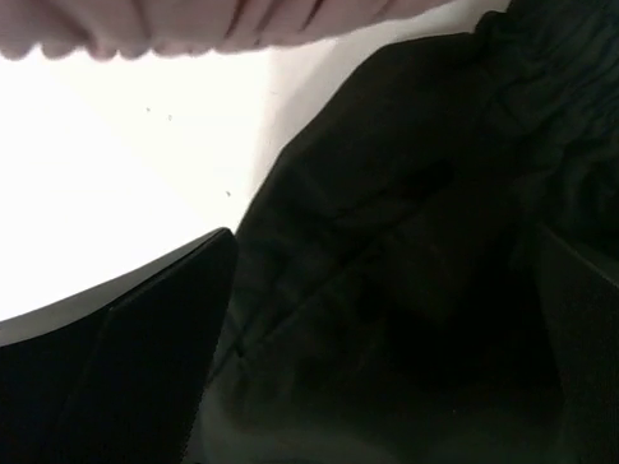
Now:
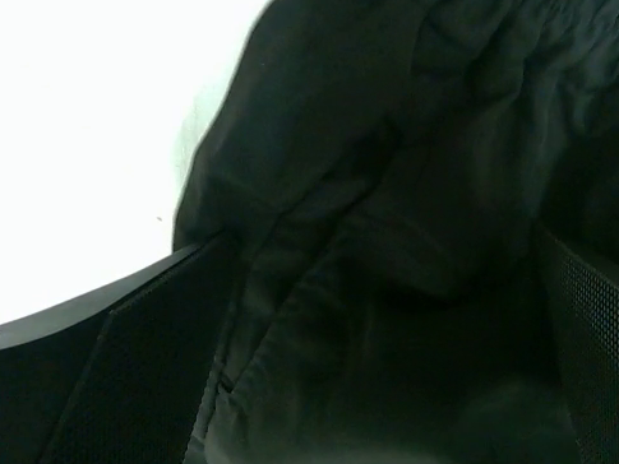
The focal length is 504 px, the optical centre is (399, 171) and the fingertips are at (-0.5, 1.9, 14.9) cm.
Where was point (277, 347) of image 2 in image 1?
[290, 333]
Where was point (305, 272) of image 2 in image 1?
[334, 275]
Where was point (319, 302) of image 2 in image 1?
[333, 306]
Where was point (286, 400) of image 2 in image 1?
[282, 379]
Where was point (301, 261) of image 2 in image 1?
[332, 265]
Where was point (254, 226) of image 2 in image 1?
[306, 223]
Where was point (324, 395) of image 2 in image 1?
[311, 388]
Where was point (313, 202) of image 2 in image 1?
[361, 214]
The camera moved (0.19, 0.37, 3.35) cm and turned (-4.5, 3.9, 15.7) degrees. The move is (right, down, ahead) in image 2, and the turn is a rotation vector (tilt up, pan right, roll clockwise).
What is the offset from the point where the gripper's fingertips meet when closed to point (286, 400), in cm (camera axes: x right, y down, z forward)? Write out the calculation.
Same point in image 1: (282, 379)
Lens distortion: small
With the camera's turn undone = (282, 379) rotated by (4.5, -3.9, -15.7) degrees = (305, 365)
Parallax in y = 365 - 400 = -35 px
Pixels from centre = 365 - 171 = 194 px
Depth = (focal length * move down - pixels from centre * move ahead) / parallax = (504 * 0.37 - 194 * 3.35) / (-35) = (186.48 - 649.9) / (-35) = -463.42 / (-35) = 13.2 cm
Right of the camera = (x - centre x) * depth / focal length = (286 - 399) * 13.2 / 504 = -3.0 cm
Down from the camera = (y - centre y) * depth / focal length = (400 - 171) * 13.2 / 504 = 6.0 cm
Offset = (right, down, depth) - fingertips = (-3.0, 6.0, 13.2) - (-0.5, 1.9, 14.9) = (-2.5, 4.1, -1.7) cm
Between the fingers? maybe
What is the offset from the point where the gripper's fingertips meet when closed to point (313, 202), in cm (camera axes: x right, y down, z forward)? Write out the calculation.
Same point in image 1: (361, 214)
Lens distortion: small
With the camera's turn undone = (361, 214) rotated by (4.5, -3.9, -15.7) degrees = (335, 188)
Parallax in x = 335 - 313 = 22 px
Pixels from centre = 335 - 399 = -64 px
Depth = (focal length * move right - pixels from centre * move ahead) / parallax = (504 * 0.19 - (-64) * 3.35) / 22 = (95.76 - (-214.4)) / 22 = 310.16 / 22 = 14.1 cm
Right of the camera = (x - centre x) * depth / focal length = (313 - 399) * 14.1 / 504 = -2.4 cm
Down from the camera = (y - centre y) * depth / focal length = (202 - 171) * 14.1 / 504 = 0.9 cm
Offset = (right, down, depth) - fingertips = (-2.4, 0.9, 14.1) - (-0.5, 1.9, 14.9) = (-1.9, -1.0, -0.8) cm
Between the fingers? maybe
